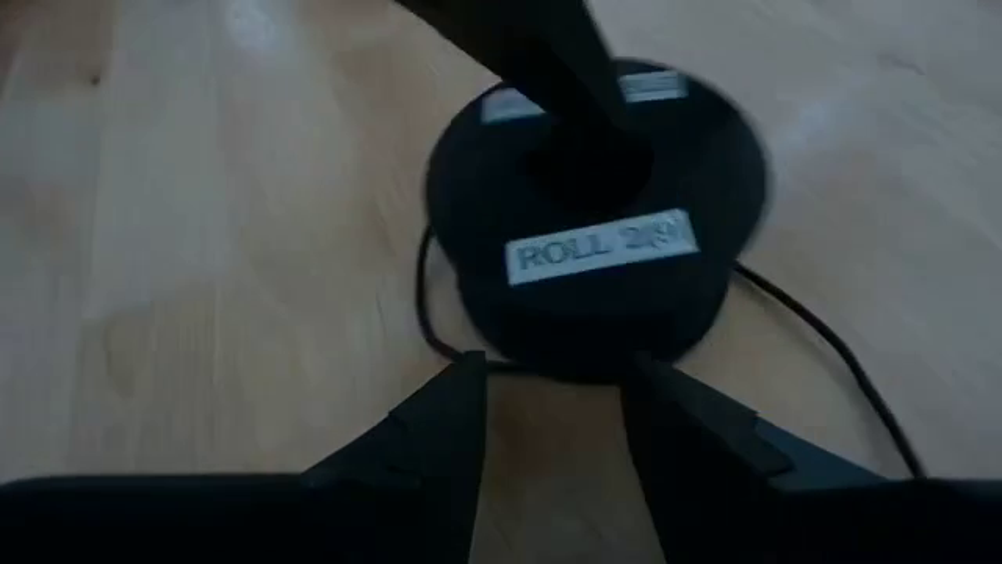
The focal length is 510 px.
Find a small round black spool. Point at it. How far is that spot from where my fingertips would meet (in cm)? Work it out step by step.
Where the fingertips would meet: pixel (556, 372), depth ≈ 10.9 cm
Small round black spool: pixel (569, 323), depth ≈ 8.8 cm
Ahead = object depth - fingertip depth = 8.8 - 10.9 = -2.1 cm
Right of the fingertips ≈ 0.0 cm
Down from the fingertips ≈ -1.2 cm
Distance = √(ahead² + right² + down²) = √((-2.1)² + 0.0² + (-1.2)²) = 2.4 cm
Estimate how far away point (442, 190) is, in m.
0.10
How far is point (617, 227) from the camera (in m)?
0.09
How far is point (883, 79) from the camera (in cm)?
15.9
